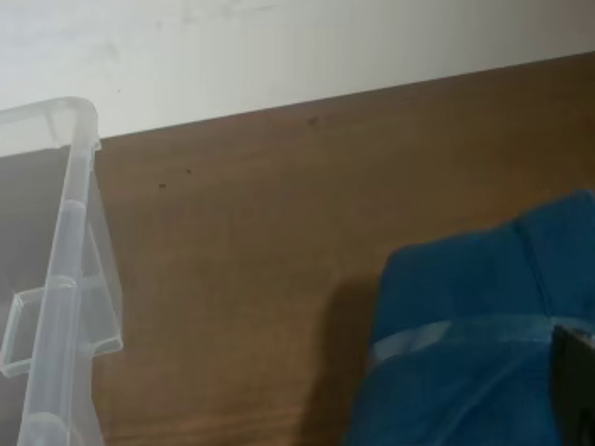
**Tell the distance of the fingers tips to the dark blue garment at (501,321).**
The gap is 16.9 centimeters.

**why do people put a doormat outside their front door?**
so people can wipe dirt and water off their shoes before coming in.

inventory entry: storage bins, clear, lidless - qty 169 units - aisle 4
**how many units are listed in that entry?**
169 units

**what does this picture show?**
it shows some blue fabric and a clear plastic container on a brown wooden surface.

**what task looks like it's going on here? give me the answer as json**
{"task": "handling a piece of blue fabric, possibly to put it in the clear plastic bin"}

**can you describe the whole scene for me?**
a brown wooden surface has a clear plastic bin on the left and a bundle of blue fabric with a lighter stripe at the lower right. a pale surface runs along the top, and a dark shape pokes in at the right edge.

